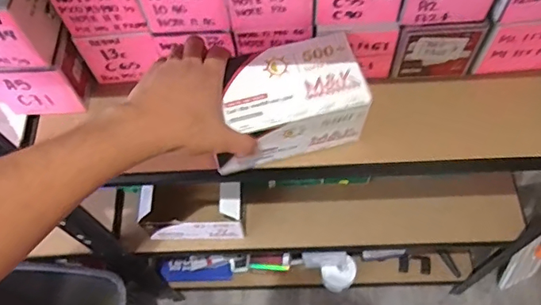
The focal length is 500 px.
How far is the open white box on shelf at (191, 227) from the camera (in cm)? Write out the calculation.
Endpoints: (137, 212), (241, 209)
Physical span ≈ 18.6 cm
Span in pixels = √((241 - 137)² + (212 - 209)²) = 104 px
Depth = focal length · physical span / span in pixels = 500 · 18.6 / 104 = 89.4 cm
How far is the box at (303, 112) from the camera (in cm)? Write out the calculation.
Endpoints: (224, 119), (366, 81)
Physical span ≈ 16.9 cm
Span in pixels = √((366 - 224)² + (119 - 81)²) = 147 px
Depth = focal length · physical span / span in pixels = 500 · 16.9 / 147 = 57.5 cm
